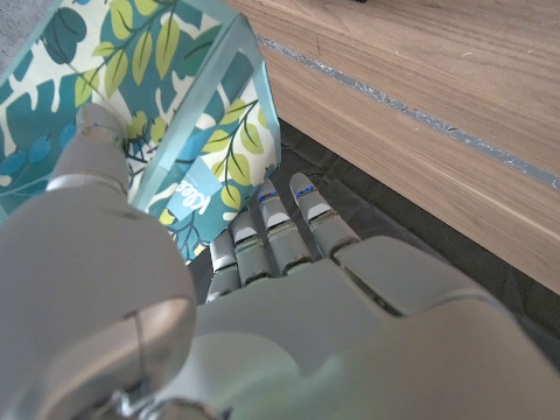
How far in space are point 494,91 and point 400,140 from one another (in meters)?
0.16

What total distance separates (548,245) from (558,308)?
0.18 meters

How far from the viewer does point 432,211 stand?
55.2cm

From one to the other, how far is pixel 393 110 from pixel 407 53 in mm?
95

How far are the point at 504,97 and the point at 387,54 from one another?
4.53 inches

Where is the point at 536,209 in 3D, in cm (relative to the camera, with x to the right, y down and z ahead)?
(30.8, 0.0, 35.5)

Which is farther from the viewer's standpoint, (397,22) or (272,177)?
(272,177)

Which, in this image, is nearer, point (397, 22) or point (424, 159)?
point (397, 22)

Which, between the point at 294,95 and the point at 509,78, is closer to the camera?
the point at 509,78

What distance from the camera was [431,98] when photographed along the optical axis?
0.32 metres

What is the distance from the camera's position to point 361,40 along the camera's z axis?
1.035ft

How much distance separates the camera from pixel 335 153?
654 mm

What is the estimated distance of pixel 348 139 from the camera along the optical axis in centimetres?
54.3

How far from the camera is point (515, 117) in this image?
27.3cm

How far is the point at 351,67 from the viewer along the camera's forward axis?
0.36 meters

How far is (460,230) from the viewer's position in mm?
535

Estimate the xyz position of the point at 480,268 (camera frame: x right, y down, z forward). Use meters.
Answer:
(0.369, 0.102, 0.530)
